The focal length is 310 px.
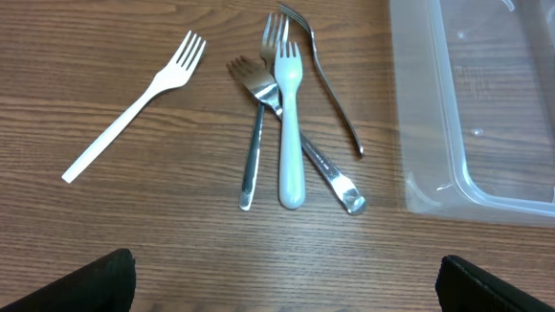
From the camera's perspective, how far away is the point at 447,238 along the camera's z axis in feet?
0.86

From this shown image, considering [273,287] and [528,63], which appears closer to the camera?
[273,287]

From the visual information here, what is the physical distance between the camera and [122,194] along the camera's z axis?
0.847 feet

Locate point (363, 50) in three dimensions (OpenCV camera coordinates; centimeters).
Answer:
(9.1, -11.2, 32.6)

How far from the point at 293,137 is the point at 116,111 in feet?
0.53

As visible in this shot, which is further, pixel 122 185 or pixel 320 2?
pixel 320 2

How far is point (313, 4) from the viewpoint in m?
0.34

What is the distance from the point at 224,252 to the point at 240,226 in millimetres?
24

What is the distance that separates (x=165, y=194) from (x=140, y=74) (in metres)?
0.12

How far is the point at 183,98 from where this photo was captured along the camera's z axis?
0.29 m

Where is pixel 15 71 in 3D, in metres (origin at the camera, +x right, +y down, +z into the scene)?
(-0.241, -0.078, 0.291)

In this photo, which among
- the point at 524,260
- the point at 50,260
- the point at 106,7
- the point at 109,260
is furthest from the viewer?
the point at 106,7

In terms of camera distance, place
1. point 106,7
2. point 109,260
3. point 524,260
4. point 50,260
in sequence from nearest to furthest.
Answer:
point 109,260
point 50,260
point 524,260
point 106,7

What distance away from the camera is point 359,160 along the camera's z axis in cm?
28.3

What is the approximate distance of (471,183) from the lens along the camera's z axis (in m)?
0.18

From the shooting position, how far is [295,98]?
28.5 centimetres

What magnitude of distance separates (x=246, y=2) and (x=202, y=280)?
0.927ft

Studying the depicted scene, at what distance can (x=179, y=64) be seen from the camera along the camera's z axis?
0.30 m

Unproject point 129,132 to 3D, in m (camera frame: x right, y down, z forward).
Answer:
(-0.130, -0.021, 0.277)

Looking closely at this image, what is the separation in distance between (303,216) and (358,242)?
50mm

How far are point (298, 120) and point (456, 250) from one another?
0.589ft

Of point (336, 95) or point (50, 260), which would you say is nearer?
point (50, 260)

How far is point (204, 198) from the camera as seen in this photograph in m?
0.26
